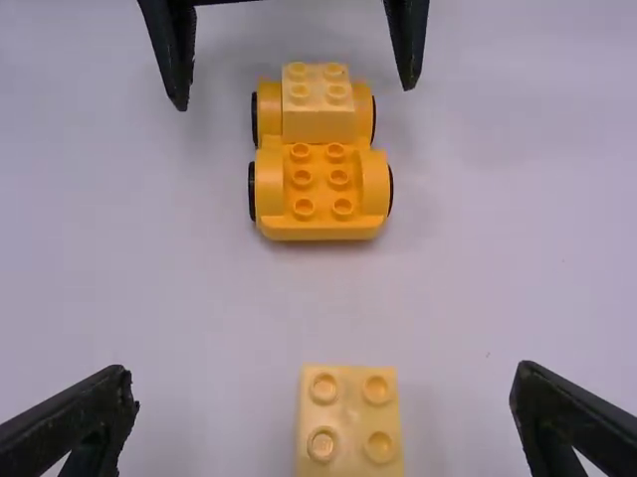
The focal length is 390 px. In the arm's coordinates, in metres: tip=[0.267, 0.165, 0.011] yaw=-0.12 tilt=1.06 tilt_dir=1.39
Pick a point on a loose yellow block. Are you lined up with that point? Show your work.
Loose yellow block: at (348, 423)
Spot straight below the gripper: (313, 411)
Offset right in the picture ≈ 0.011 m
Offset up in the picture ≈ -0.004 m
Picture right, in the arm's axes = (cos(yaw), sin(yaw)) = (cos(-0.12), sin(-0.12)) = (0.993, -0.120)
Picture up, in the arm's axes = (-sin(yaw), cos(yaw)) = (0.120, 0.993)
Move = offset right × picture right + offset up × picture up = 0.011 × (0.993, -0.120) + (-0.004) × (0.120, 0.993) = (0.010, -0.005) m
Goal = tip + move = (0.267, 0.165) + (0.010, -0.005) = (0.277, 0.160) m
Distance to move = √(0.010² + (-0.005)²) = 0.011 m
Lined up (within 0.02 m)? 0.011 < 0.02, so yes
